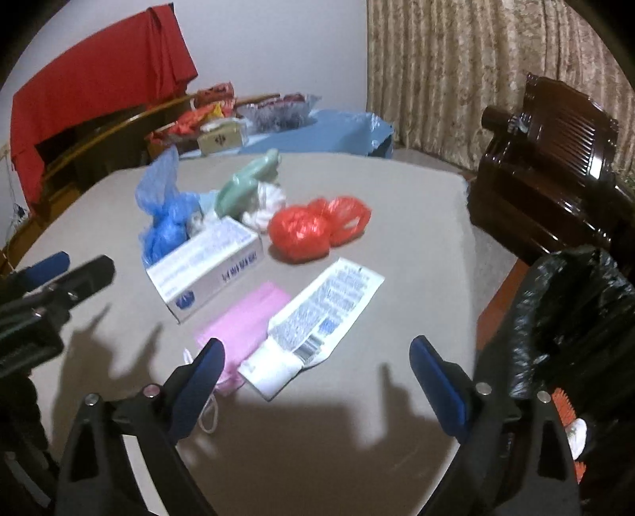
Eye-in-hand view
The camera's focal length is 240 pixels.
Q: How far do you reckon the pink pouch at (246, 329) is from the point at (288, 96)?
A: 760mm.
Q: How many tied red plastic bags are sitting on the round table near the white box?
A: There are two tied red plastic bags there.
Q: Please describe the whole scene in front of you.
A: I'm looking at a round table holding a white box, blue and red plastic bags, a green object, a pink item and a white packet with printed text. Behind it are a red cloth over some furniture, a blue-covered surface with more bags, a patterned curtain and a dark carved wooden chair. A black plastic bag is at the right, and black gripper parts with blue tips are in the foreground.
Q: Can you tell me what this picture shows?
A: It shows a round, light-coloured table with a white box, small plastic bags, a pink item and a printed white packet on it, with black and blue grippers reaching in from the edges.
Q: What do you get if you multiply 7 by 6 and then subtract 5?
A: You get 37.
